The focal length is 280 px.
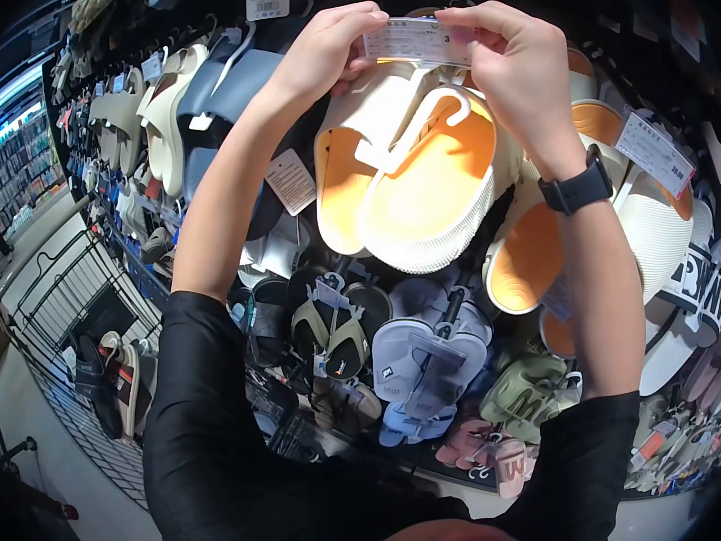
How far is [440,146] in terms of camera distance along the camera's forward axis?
0.243m

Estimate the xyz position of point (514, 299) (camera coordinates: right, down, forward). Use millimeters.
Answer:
(190, 36, 301)

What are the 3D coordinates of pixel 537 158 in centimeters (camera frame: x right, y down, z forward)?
(11.9, -7.5, 14.7)

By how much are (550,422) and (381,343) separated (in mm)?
326

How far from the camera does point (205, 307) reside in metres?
0.243

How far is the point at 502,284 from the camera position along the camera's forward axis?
0.307 m

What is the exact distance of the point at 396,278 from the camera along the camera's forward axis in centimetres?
50.1

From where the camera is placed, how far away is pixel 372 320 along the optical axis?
0.523 meters

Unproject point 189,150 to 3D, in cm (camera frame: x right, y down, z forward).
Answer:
(-25.4, -17.6, 32.3)

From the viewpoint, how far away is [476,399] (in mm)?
715

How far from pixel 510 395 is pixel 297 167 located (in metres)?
0.517

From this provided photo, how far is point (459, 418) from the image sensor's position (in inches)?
27.91

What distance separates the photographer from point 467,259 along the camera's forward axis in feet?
1.531

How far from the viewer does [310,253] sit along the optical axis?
59.0 centimetres

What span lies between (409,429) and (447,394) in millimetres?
271
